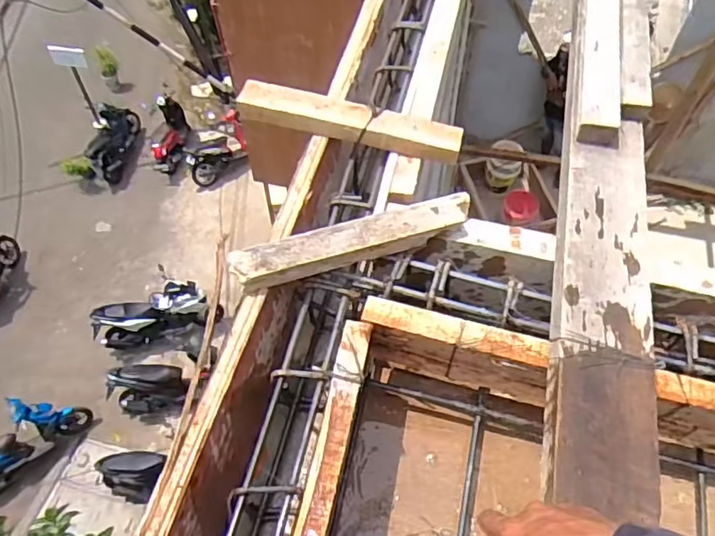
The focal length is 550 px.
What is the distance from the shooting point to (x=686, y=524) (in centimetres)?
76.0

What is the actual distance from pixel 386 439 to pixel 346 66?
0.638 m

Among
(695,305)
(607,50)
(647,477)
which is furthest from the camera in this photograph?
(607,50)

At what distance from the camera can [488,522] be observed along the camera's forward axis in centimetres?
47.4

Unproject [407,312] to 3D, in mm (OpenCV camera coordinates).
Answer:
(67, 60, 735)

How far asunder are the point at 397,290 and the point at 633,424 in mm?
330

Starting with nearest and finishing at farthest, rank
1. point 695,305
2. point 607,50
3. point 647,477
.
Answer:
point 647,477 < point 695,305 < point 607,50

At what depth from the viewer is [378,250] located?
2.480 feet

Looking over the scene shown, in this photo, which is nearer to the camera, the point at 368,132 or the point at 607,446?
the point at 607,446

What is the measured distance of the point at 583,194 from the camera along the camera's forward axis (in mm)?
762

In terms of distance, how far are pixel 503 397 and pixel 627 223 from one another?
326 mm

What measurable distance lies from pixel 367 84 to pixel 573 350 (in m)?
0.649

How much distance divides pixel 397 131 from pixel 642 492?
0.583 metres

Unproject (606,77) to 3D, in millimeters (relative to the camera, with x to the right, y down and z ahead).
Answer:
(382, -292, 832)

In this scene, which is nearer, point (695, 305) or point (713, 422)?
point (713, 422)

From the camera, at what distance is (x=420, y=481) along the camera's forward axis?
79.0 cm

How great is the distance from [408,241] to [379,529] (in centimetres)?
40.1

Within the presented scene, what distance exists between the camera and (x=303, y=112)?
861 mm

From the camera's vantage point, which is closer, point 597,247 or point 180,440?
point 180,440

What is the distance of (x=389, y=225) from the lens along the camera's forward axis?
0.762 metres

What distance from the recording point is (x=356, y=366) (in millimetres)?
687

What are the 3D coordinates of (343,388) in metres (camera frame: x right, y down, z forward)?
(-0.016, 0.147, 0.675)

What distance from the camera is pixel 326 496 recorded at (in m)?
0.604
